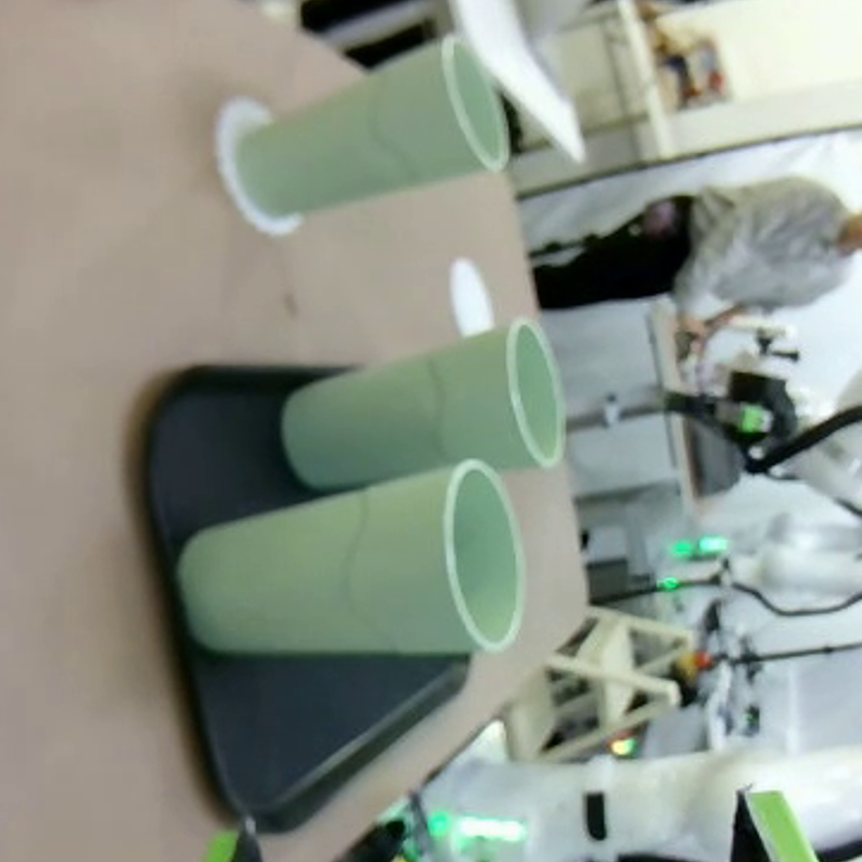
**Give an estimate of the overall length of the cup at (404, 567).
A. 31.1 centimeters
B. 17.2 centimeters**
B

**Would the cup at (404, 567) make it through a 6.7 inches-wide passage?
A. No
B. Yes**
B

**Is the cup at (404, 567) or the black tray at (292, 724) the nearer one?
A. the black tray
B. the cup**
B

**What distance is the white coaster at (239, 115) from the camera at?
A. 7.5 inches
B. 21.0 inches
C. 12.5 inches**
B

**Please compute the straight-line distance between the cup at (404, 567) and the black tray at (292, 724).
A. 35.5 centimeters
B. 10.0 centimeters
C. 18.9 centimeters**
C

